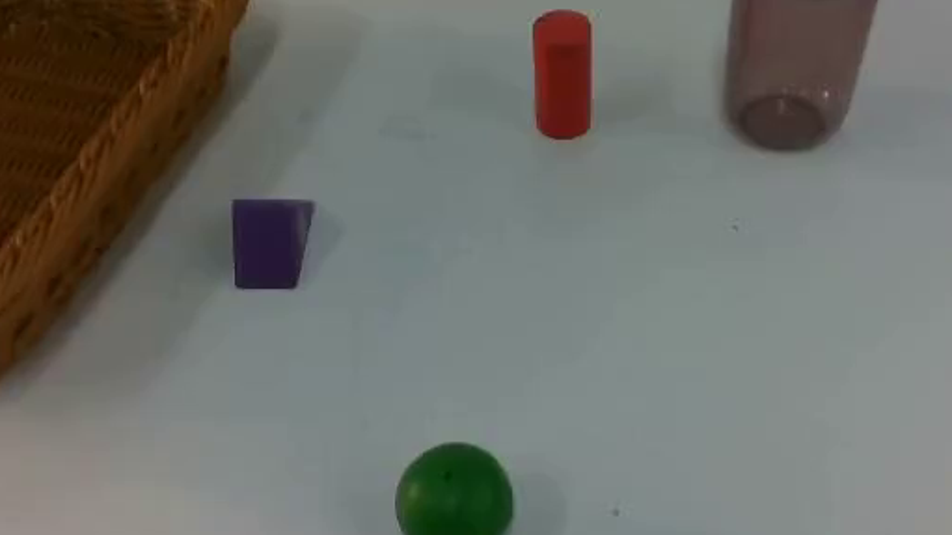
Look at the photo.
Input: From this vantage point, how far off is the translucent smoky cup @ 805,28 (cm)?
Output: 52.1
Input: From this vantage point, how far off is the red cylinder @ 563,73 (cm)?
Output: 55.9
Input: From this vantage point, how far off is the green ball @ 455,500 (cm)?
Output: 41.3
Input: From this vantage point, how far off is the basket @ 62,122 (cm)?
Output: 60.1
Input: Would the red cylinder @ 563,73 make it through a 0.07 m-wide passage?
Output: Yes
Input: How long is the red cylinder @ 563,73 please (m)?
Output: 0.064
